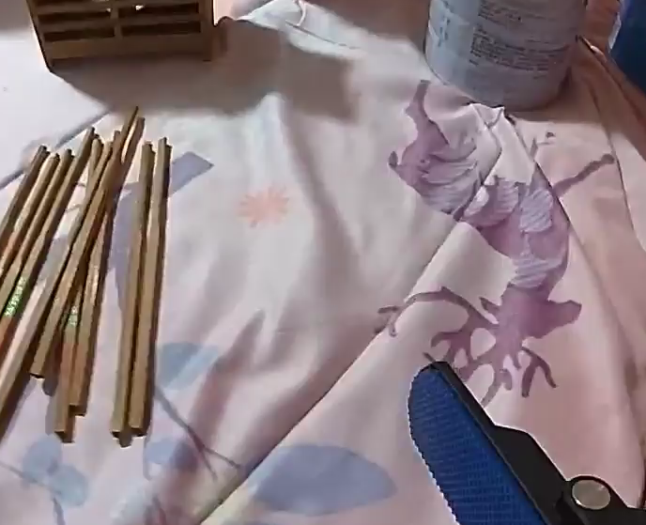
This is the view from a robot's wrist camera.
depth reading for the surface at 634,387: 11.3 in
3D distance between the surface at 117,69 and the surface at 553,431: 15.9 in
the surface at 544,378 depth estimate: 11.5 in
